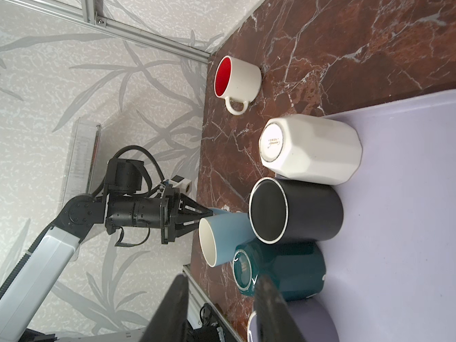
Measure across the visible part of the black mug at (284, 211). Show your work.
True size ≈ 12.3 cm
Opposite edges: (248, 208), (342, 218)
Size in the image = √((342 − 248)² + (218 − 208)²) = 95 px
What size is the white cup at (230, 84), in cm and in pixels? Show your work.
True size ≈ 11.0 cm
Opposite edges: (214, 79), (257, 94)
Size in the image = √((257 − 214)² + (94 − 79)²) = 46 px
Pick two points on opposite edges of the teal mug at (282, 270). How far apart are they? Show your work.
True size ≈ 12.8 cm
Opposite edges: (232, 268), (325, 272)
Size in the image = √((325 − 232)² + (272 − 268)²) = 93 px
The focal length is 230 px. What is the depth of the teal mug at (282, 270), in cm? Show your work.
Depth = focal length × true size / size in the image = 230 × 12.8 / 93 = 31.7 cm
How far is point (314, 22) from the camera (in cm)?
39.5
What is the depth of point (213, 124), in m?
0.736
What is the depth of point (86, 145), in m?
0.637
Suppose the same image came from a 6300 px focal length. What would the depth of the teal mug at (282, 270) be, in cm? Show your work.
Depth = focal length × true size / size in the image = 6300 × 12.8 / 93 = 867.1 cm
